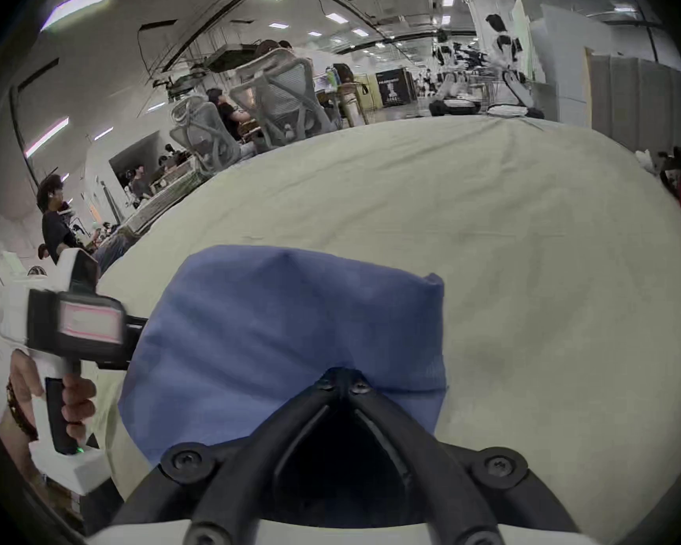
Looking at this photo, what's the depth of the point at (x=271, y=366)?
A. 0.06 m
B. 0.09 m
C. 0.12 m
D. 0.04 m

C

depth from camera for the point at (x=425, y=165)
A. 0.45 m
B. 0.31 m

B

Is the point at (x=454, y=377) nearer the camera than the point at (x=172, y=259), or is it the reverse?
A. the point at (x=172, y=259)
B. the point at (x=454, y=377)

B

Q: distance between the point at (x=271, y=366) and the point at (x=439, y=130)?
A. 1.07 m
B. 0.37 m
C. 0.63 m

C

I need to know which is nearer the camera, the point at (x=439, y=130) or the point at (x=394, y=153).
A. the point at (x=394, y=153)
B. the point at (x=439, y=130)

A

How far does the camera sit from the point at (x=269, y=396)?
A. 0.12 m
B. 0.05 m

A

